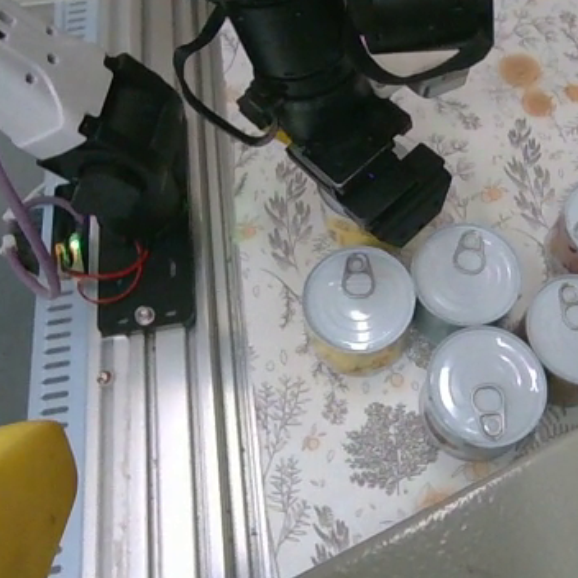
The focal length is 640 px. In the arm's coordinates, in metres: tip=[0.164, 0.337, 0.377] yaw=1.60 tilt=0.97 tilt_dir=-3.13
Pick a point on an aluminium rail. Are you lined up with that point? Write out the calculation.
Aluminium rail: at (168, 352)
Spot straight below the gripper: (369, 545)
Error right in the picture ≈ -0.145 m
Error up in the picture ≈ 0.125 m
Picture right, in the arm's axes = (cos(yaw), sin(yaw)) = (cos(1.60), sin(1.60)) = (-0.029, 1.000)
Picture up, in the arm's axes = (-sin(yaw), cos(yaw)) = (-1.000, -0.029)
Move = error right × picture right + error up × picture up = -0.145 × (-0.029, 1.000) + 0.125 × (-1.000, -0.029) = (-0.121, -0.149) m
New position = tip + move = (0.164, 0.337) + (-0.121, -0.149) = (0.043, 0.188) m
Length of the move = √((-0.121)² + (-0.149)²) = 0.192 m
Lined up (within 0.02 m)? 0.192 ≥ 0.02, so no
